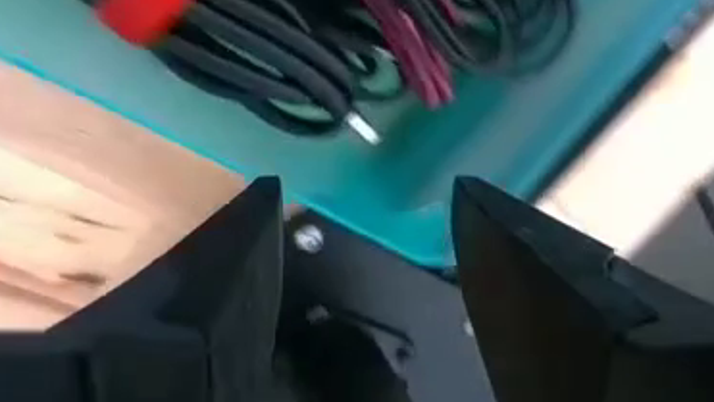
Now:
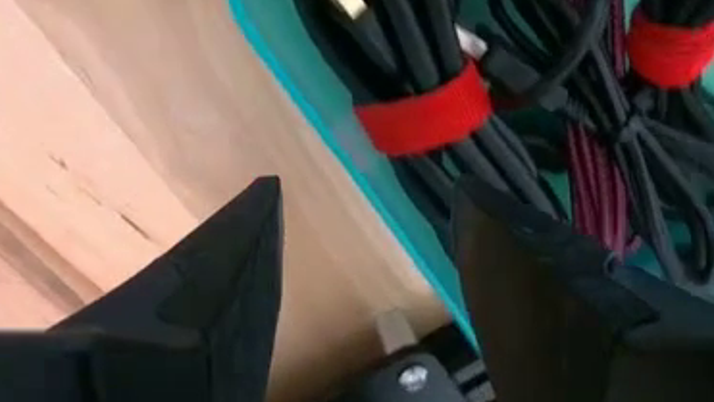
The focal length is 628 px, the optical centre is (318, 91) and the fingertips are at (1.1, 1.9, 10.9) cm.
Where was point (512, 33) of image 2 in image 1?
out of view
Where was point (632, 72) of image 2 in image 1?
out of view
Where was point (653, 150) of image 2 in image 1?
out of view
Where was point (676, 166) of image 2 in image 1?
out of view
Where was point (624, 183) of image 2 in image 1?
[400, 3]
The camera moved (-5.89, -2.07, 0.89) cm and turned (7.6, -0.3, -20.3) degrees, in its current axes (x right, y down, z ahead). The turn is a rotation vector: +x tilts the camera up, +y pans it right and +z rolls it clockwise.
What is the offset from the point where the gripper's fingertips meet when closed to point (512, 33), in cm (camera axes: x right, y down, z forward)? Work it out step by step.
Match in image 1: out of view, so can't triangulate
Depth: about 15.5 cm
Right of the camera = (x - centre x) * depth / focal length = (512 - 318) * 15.5 / 628 = 4.8 cm
Down from the camera = (y - centre y) * depth / focal length = (33 - 91) * 15.5 / 628 = -1.4 cm
Offset = (right, down, depth) - fingertips = (4.8, -1.4, 15.5) - (1.1, 1.9, 10.9) = (3.7, -3.3, 4.6) cm
Between the fingers? no
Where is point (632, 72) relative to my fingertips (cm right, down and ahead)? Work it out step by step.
Match in image 1: out of view, so can't triangulate
Depth: about 15.6 cm
Right of the camera = (x - centre x) * depth / focal length = (632 - 318) * 15.6 / 628 = 7.8 cm
Down from the camera = (y - centre y) * depth / focal length = (72 - 91) * 15.6 / 628 = -0.5 cm
Offset = (right, down, depth) - fingertips = (7.8, -0.5, 15.6) - (1.1, 1.9, 10.9) = (6.7, -2.4, 4.7) cm
Between the fingers? no
